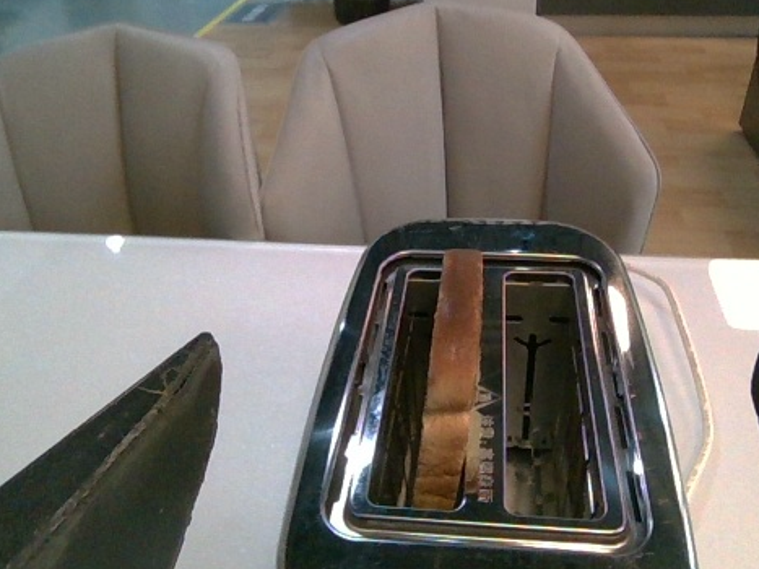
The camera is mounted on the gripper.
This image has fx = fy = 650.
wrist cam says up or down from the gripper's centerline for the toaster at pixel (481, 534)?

down

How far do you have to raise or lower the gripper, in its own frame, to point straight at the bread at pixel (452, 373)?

down 11.1 centimeters

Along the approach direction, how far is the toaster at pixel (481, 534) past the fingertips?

6.5 centimeters

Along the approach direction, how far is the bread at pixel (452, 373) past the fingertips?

11.4 centimeters

